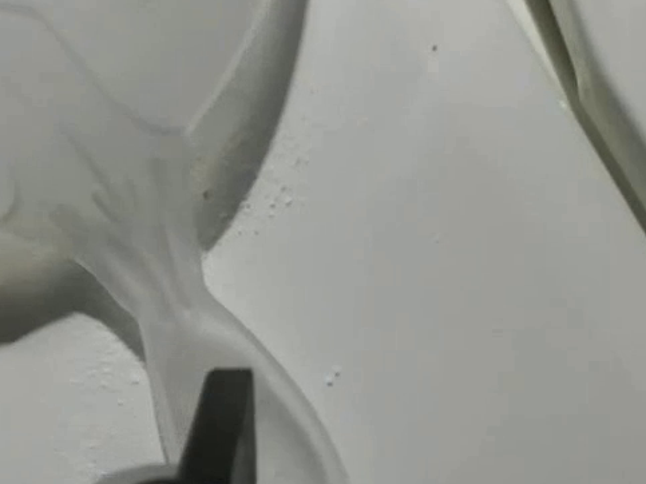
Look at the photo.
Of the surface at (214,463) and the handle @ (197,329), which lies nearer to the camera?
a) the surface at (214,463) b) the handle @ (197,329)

a

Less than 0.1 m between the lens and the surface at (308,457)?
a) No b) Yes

a

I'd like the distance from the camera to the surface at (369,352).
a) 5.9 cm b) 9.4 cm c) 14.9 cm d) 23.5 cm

d

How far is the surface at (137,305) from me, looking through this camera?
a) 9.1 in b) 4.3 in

a

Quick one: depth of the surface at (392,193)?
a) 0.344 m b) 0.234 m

b

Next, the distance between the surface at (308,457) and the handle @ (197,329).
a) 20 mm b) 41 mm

b

